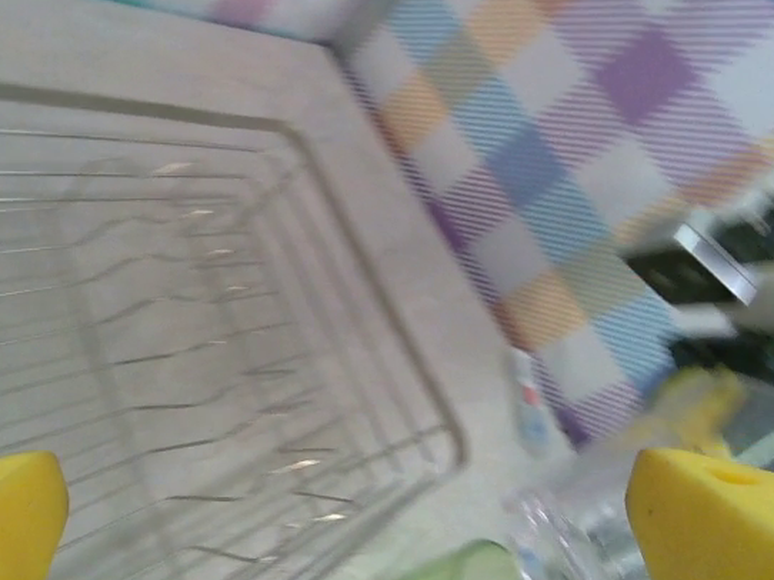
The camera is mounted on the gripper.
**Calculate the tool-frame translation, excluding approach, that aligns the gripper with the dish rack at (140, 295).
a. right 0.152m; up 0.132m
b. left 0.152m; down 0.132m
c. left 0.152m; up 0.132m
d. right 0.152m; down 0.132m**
b.

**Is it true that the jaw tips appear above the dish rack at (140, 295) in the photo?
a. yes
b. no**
b.

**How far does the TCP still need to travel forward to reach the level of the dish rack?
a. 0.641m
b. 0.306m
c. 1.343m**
b.

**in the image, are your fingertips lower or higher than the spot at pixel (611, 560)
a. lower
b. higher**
b.

